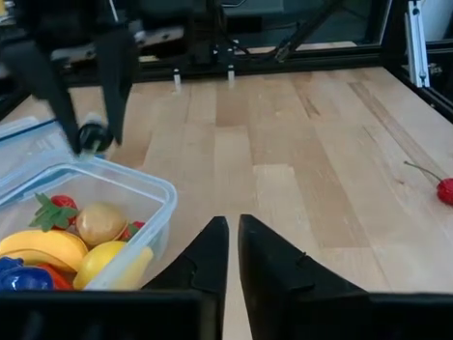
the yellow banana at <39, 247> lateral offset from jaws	Left: 0.15 meters
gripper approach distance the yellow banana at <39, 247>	0.13 meters
